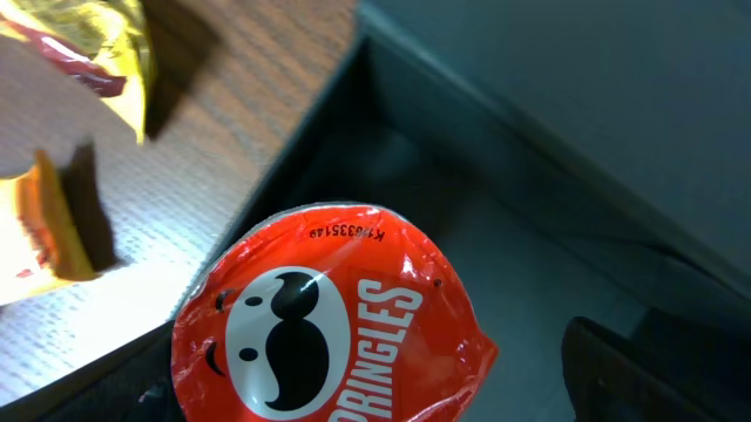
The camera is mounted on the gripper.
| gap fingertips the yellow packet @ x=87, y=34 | 16 cm. |
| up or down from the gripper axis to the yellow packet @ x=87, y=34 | Up. |
